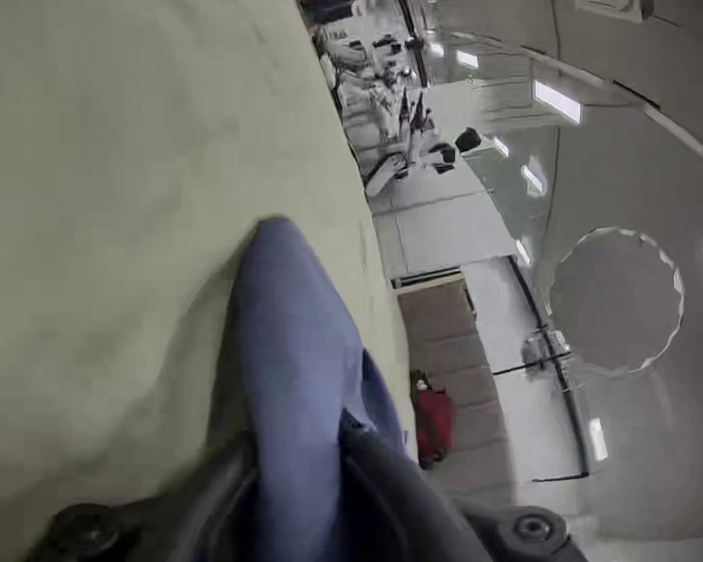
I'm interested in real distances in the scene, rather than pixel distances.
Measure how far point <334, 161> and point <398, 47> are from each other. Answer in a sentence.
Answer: I get 3.5 metres.
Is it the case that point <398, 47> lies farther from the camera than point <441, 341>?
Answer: Yes.
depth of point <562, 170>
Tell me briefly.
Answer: Looks like 5.7 metres.
